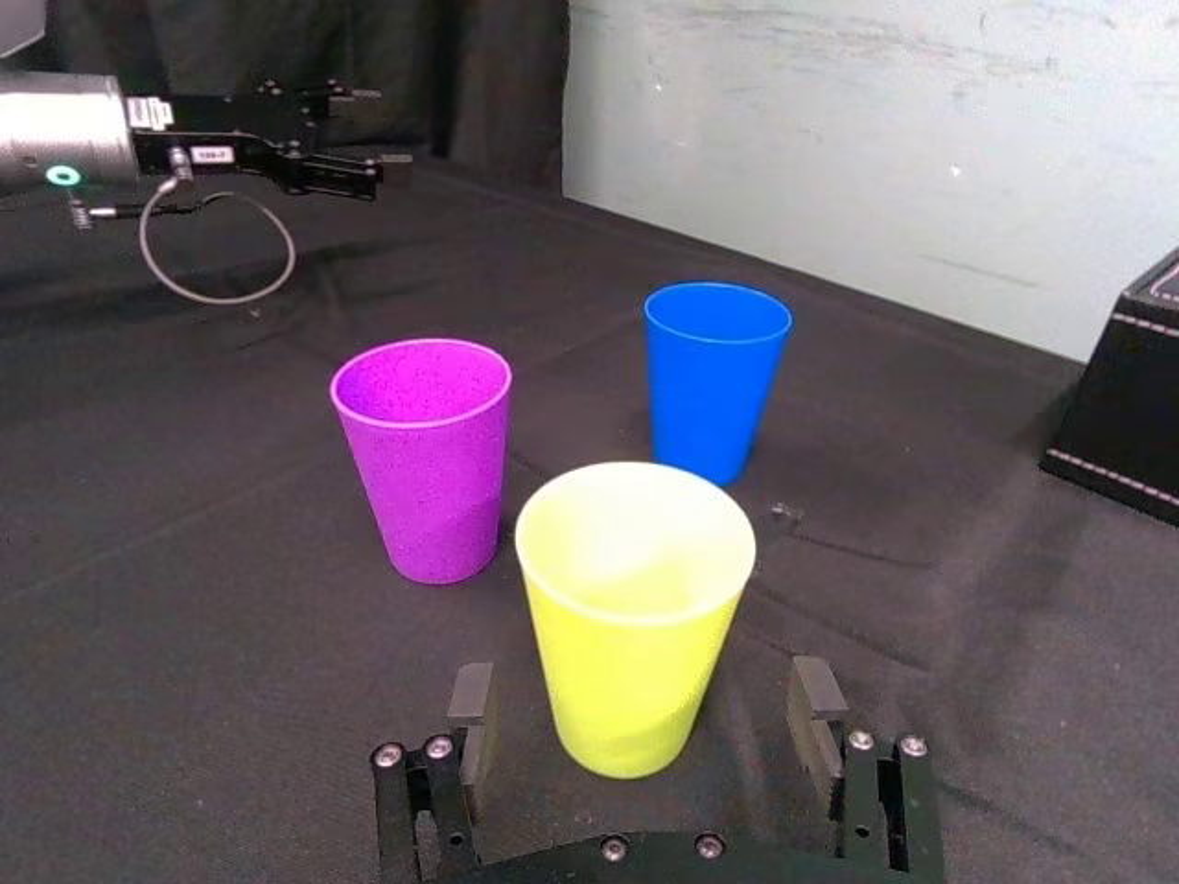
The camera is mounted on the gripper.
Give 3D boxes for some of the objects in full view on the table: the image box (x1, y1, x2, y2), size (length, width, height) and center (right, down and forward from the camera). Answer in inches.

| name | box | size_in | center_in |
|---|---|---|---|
| yellow cup | [516, 462, 755, 779] | [2.4, 2.4, 3.3] | [0.4, 2.3, 8.4] |

